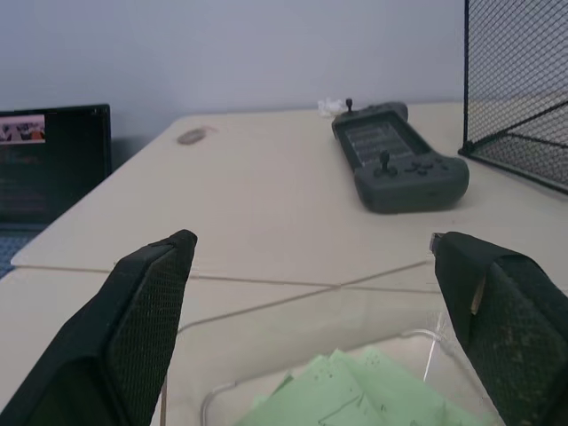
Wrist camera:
does the spot at 387,400 sit closer to the lens than the spot at 473,20 does
(Y/N)
Answer:
Y
What's the z-distance of the spot at 484,254 from the camera? I need it in centimetres. Just the number.
Answer:
7.6
What depth does the camera see the spot at 383,319 at? I need it in centimetres. Just the number.
Answer:
21.0
